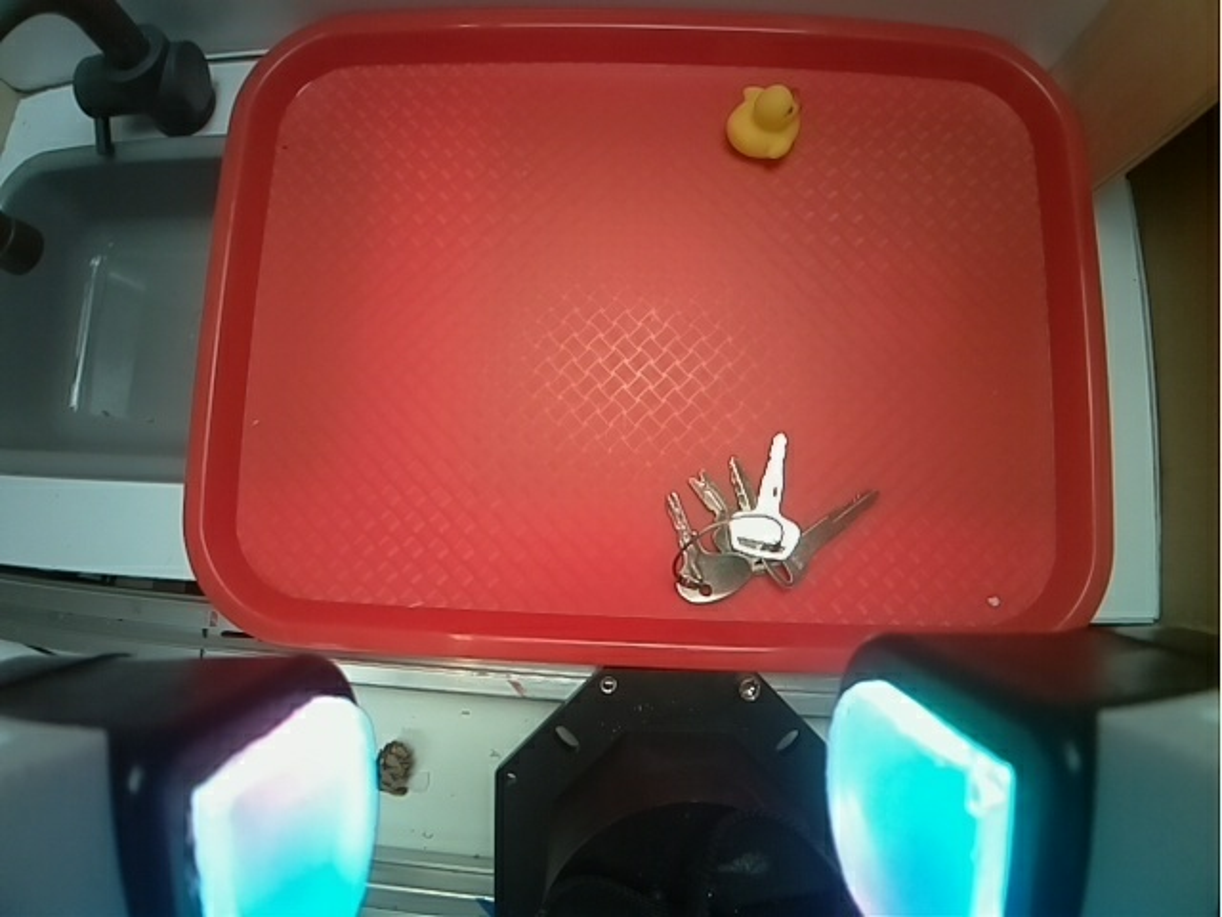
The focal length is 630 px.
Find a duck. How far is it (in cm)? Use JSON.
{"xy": [764, 125], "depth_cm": 29.5}
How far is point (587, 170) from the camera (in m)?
0.305
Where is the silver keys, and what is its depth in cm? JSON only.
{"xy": [749, 528], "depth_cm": 28.7}
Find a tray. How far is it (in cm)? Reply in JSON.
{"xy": [476, 342], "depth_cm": 29.9}
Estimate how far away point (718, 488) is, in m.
0.290
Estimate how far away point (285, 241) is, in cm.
30.8
